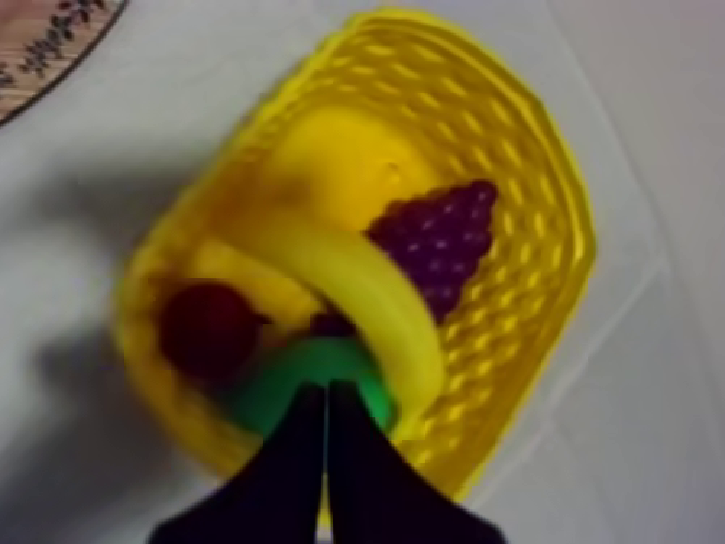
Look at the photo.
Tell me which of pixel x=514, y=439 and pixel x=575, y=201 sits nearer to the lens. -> pixel x=575, y=201
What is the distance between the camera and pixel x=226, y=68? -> 29.5 cm
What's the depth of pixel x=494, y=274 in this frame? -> 32.5 cm
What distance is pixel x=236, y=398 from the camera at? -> 26.3 cm
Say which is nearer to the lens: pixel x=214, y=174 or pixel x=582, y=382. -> pixel x=214, y=174
